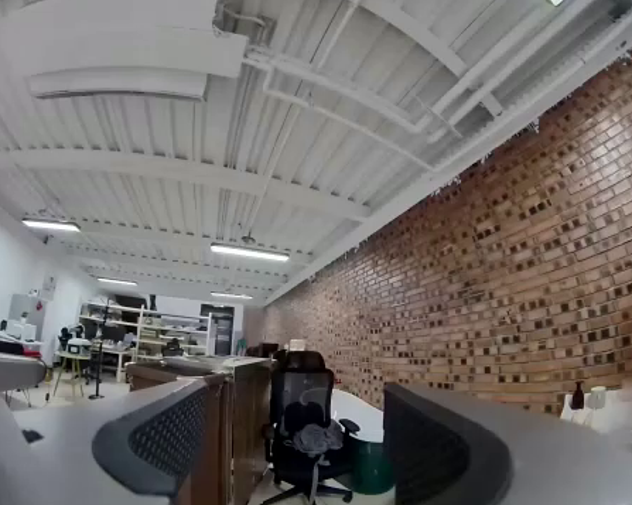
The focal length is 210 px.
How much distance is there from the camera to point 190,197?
242.8 cm

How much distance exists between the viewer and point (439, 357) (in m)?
1.44

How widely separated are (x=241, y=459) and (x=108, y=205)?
3554 mm

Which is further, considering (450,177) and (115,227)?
(115,227)

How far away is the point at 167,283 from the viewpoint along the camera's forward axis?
4941 mm

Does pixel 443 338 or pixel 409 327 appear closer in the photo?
pixel 443 338

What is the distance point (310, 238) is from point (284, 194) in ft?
4.56

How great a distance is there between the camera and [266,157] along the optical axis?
2.01m

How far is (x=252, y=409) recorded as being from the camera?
1.05 meters

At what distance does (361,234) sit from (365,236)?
0.351 ft

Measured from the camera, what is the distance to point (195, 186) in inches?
88.94

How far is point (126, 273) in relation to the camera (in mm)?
4425

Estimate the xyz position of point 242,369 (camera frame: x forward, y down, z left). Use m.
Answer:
(0.983, 0.619, 0.384)

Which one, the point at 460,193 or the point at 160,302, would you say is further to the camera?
the point at 160,302

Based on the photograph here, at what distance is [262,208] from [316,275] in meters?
1.57

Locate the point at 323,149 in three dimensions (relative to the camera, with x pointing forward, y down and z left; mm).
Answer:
(1949, -978, -77)

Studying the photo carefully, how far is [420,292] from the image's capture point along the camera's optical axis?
1.76m

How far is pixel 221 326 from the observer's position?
5.54 metres

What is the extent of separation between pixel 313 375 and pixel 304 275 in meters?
2.69

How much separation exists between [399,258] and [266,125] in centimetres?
172.9

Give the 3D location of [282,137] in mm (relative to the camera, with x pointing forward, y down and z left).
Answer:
(1812, -1039, 288)

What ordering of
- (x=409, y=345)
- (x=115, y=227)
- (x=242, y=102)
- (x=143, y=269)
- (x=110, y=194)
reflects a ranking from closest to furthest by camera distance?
(x=242, y=102) < (x=409, y=345) < (x=110, y=194) < (x=115, y=227) < (x=143, y=269)

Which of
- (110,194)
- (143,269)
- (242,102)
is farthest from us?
(143,269)
